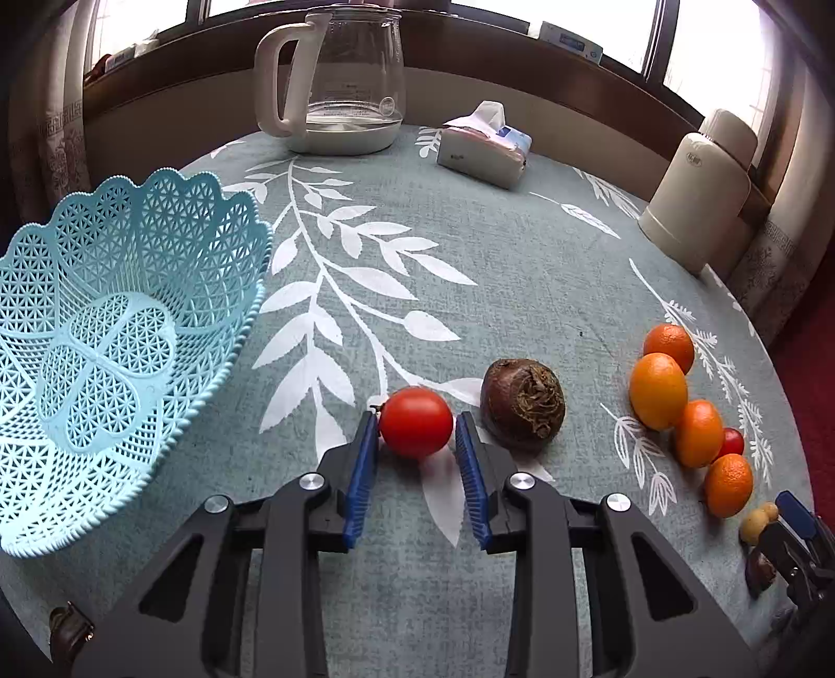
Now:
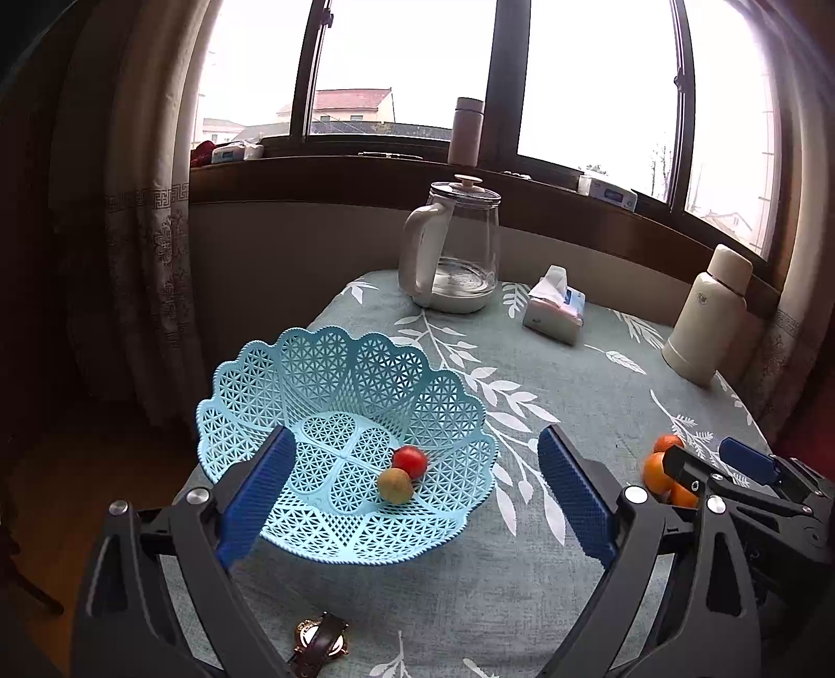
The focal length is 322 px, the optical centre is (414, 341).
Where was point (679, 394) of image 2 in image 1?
[669, 274]
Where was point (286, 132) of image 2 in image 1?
[183, 20]
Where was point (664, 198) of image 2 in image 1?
[638, 69]
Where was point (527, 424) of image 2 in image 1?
[409, 286]
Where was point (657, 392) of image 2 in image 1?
[639, 264]
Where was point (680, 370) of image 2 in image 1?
[666, 248]
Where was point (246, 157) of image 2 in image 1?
[136, 54]
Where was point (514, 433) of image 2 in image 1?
[381, 301]
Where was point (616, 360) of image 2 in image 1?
[576, 215]
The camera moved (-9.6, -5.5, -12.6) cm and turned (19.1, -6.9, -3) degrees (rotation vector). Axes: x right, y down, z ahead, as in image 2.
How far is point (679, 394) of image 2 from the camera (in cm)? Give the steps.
In image 1: (669, 274)
Lens distortion: too large to triangulate
Depth ≈ 36.6 cm
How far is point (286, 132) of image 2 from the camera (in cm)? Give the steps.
In image 1: (183, 20)
Lens distortion: too large to triangulate
Depth ≈ 70.4 cm
